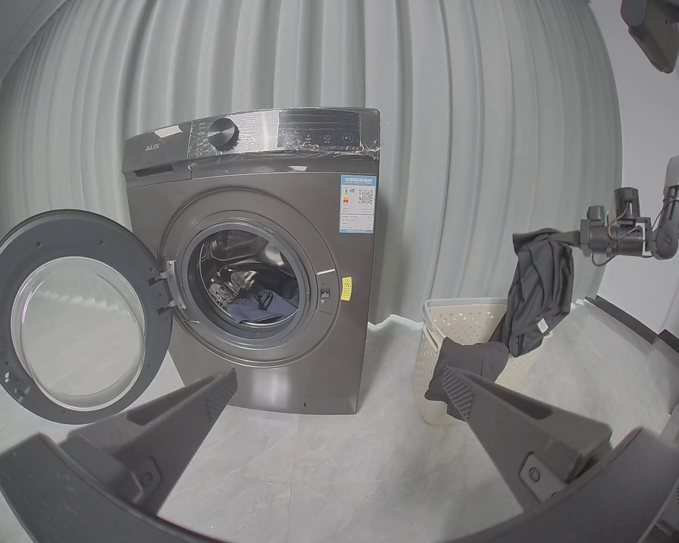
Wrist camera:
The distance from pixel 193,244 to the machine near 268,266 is 345 mm.
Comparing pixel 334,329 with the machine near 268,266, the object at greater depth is the machine near 268,266.
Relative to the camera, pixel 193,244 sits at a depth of 423 mm.
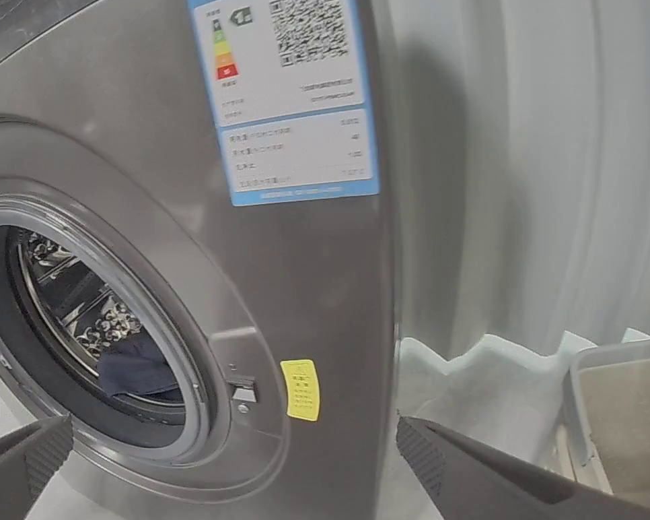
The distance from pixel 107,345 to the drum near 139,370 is 96 mm.
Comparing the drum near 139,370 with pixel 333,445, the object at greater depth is the drum near 139,370.
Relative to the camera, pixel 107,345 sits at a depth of 458 mm.
